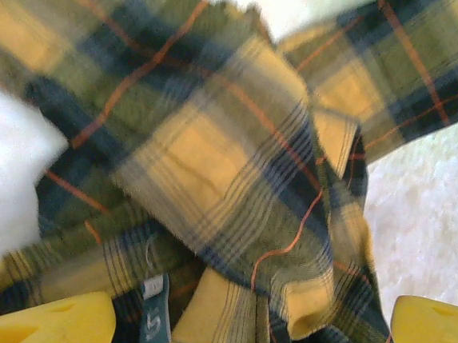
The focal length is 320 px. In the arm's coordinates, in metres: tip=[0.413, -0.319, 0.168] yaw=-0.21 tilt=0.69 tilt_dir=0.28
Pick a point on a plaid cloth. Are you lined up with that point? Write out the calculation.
Plaid cloth: at (210, 171)
Where the gripper would land if it went straight down: (155, 239)
Gap right in the picture ≈ 0.023 m
Gap up in the picture ≈ 0.036 m
Picture right, in the arm's axes = (cos(yaw), sin(yaw)) = (cos(-0.21), sin(-0.21)) = (0.978, -0.208)
Picture up, in the arm's axes = (-sin(yaw), cos(yaw)) = (0.208, 0.978)
Move = gap right * picture right + gap up * picture up = 0.023 * (0.978, -0.208) + 0.036 * (0.208, 0.978) = (0.030, 0.030) m
Goal = tip + move = (0.413, -0.319) + (0.030, 0.030) = (0.443, -0.289) m
Length of the move = sqrt(0.030^2 + 0.030^2) = 0.042 m
Lined up (within 0.02 m)? 0.042 >= 0.02, so no
